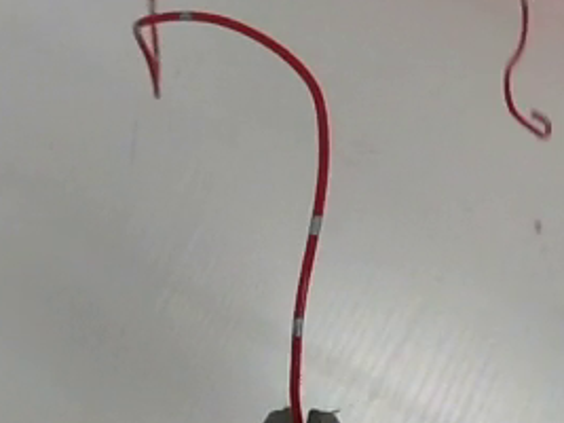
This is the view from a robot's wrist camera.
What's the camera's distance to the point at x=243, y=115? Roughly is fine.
~37 centimetres
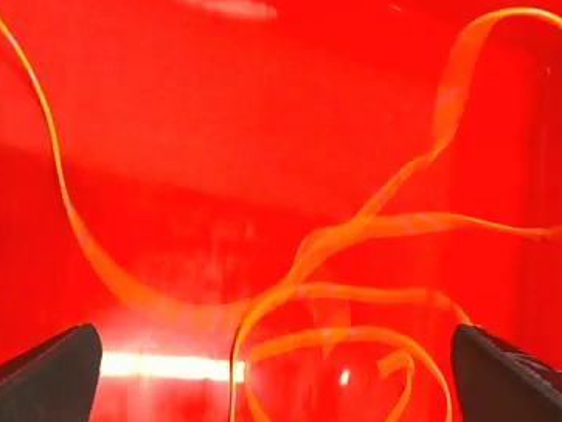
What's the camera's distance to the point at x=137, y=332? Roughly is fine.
~24 centimetres
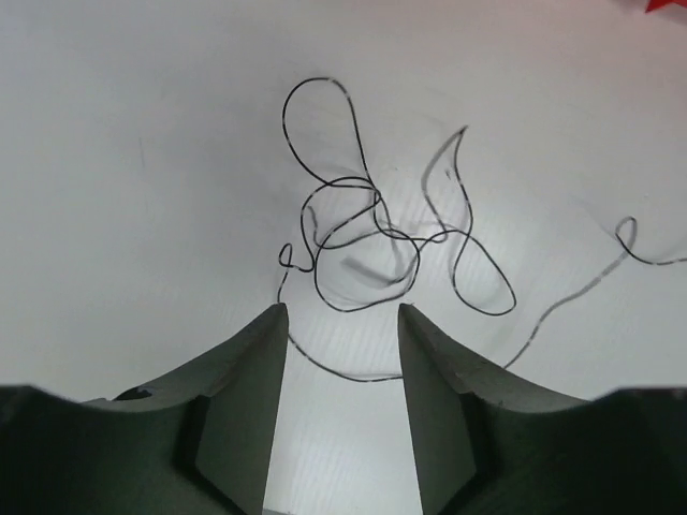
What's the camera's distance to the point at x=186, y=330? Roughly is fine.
~27 centimetres
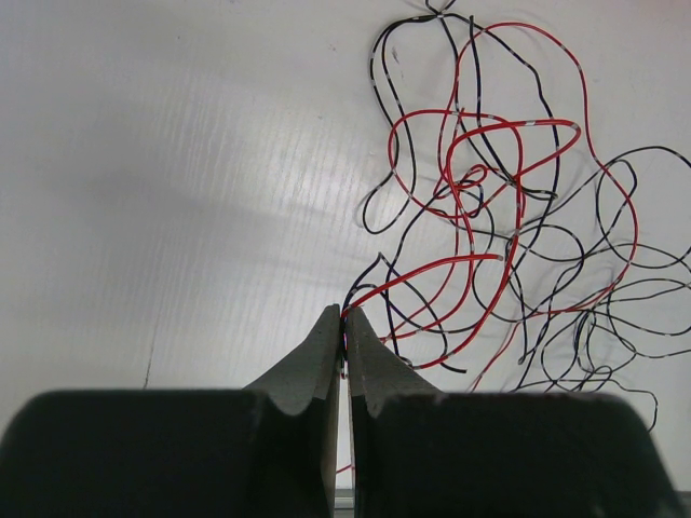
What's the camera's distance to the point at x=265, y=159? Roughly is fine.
~22 centimetres
